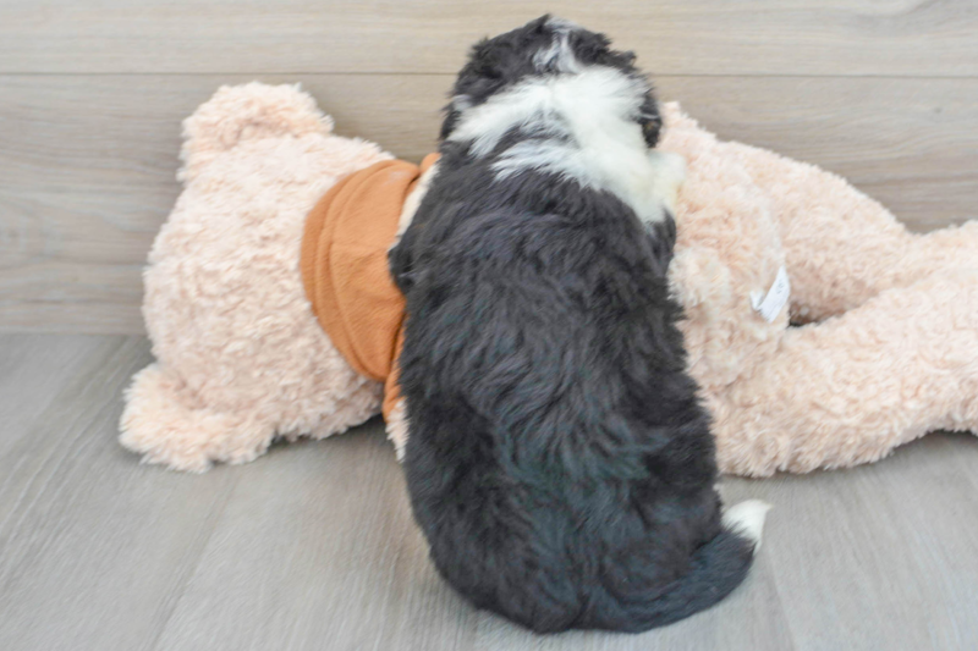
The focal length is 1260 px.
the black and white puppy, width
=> Maybe 12.3 centimetres.
